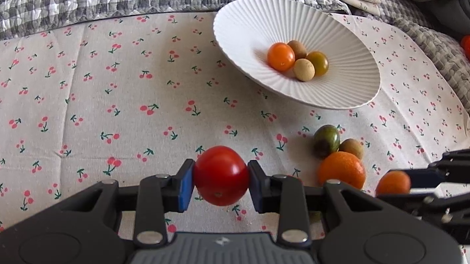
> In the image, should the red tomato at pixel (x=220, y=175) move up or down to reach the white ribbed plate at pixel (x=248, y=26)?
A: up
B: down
A
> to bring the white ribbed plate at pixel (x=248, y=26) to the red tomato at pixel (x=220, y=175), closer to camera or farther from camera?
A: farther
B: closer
B
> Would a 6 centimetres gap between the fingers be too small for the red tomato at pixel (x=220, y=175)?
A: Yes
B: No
B
